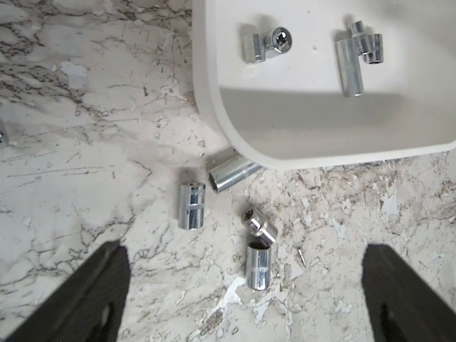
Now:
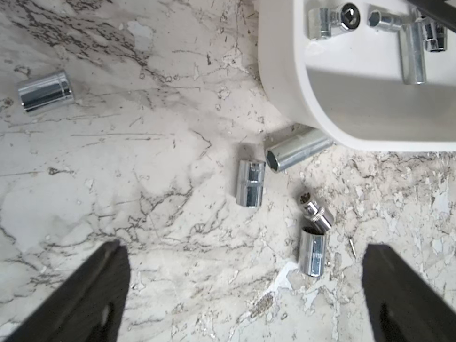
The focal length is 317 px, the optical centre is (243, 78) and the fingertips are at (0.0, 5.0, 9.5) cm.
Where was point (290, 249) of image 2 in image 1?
[238, 265]
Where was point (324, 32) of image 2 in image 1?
[258, 56]
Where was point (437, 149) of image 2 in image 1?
[374, 158]
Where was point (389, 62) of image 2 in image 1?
[329, 77]
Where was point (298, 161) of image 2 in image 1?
[239, 180]
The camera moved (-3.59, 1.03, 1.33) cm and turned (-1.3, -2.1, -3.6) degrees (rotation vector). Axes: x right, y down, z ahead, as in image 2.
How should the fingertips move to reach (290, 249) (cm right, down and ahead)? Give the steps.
Match in image 1: (238, 265)
Lens distortion: small
Without the rotation = (238, 265) rotated by (1.3, 2.1, 3.6) degrees = (238, 255)
Parallax in x = 238 − 290 = -52 px
Pixels from centre = 238 − 243 = -5 px
Depth = (focal length × move right − pixels from centre × move ahead) ÷ parallax = (317 × (-3.59) − (-5) × 1.33) ÷ (-52) = (-1138.03 − (-6.65)) ÷ (-52) = -1131.38 ÷ (-52) = 21.8 cm
Right of the camera ≈ 3.2 cm
Down from the camera ≈ 11.1 cm
From the fingertips = (right, down, depth) − fingertips = (3.2, 11.1, 21.8) − (0.0, 5.0, 9.5) = (3.2, 6.1, 12.3) cm
If I closed now, would that point be between the fingertips? no
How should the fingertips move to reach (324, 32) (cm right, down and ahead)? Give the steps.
Match in image 1: (258, 56)
Lens distortion: small
Without the rotation = (258, 56) rotated by (1.3, 2.1, 3.6) degrees = (271, 50)
Parallax in x = 271 − 324 = -53 px
Pixels from centre = 271 − 243 = 28 px
Depth = (focal length × move right − pixels from centre × move ahead) ÷ parallax = (317 × (-3.59) − 28 × 1.33) ÷ (-53) = (-1138.03 − 37.24) ÷ (-53) = -1175.27 ÷ (-53) = 22.2 cm
Right of the camera ≈ 5.7 cm
Down from the camera ≈ -3.0 cm
From the fingertips = (right, down, depth) − fingertips = (5.7, -3.0, 22.2) − (0.0, 5.0, 9.5) = (5.7, -8.0, 12.7) cm
If I closed now, would that point be between the fingertips? no
